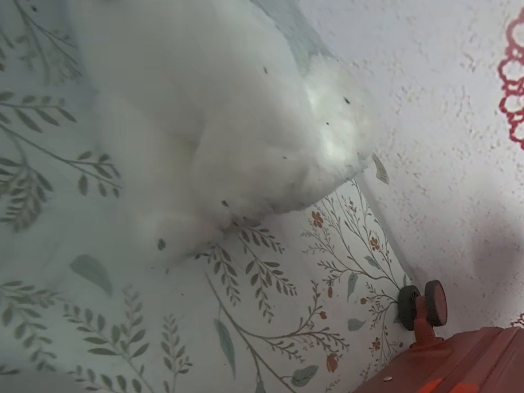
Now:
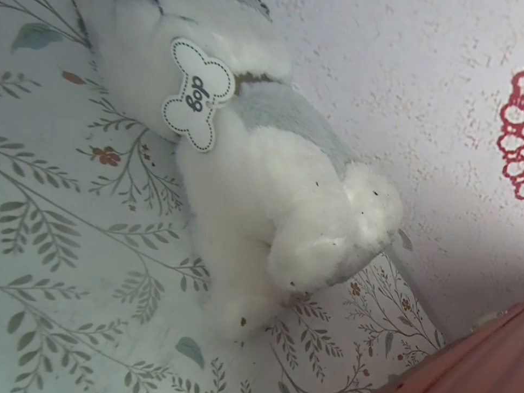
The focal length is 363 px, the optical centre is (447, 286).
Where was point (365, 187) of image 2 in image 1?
[333, 89]
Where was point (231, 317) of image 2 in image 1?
[146, 237]
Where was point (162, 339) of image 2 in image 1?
[48, 255]
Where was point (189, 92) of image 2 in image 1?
out of view
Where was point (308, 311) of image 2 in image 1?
[257, 239]
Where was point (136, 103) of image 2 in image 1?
out of view
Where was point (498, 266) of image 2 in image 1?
[479, 214]
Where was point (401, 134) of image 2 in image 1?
[385, 37]
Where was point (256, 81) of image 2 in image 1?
out of view
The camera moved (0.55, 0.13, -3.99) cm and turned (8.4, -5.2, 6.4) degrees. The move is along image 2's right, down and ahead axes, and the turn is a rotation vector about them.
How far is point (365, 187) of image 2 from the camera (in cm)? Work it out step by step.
Match in image 1: (333, 89)
Lens distortion: small, but non-square pixels can throw off triangulation
Depth by eye ≈ 26.0 cm
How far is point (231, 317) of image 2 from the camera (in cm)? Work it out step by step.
Match in image 1: (146, 237)
Lens distortion: small
Without the rotation = (146, 237) rotated by (-8.4, 5.2, -6.4) degrees = (198, 322)
Parallax in x = 198 - 231 = -33 px
Pixels from centre = 198 - 447 = -249 px
Depth = (focal length · move right - pixels from centre · move ahead) / parallax = (363 · 0.55 - (-249) · (-3.99)) / (-33) = (199.65 - 993.51) / (-33) = -793.86 / (-33) = 24.1 cm
